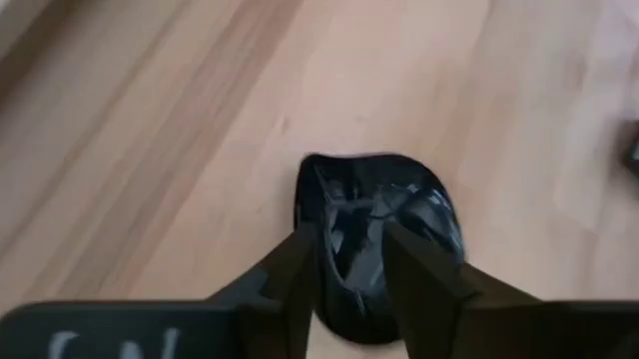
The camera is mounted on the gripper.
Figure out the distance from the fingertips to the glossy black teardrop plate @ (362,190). 36 millimetres.
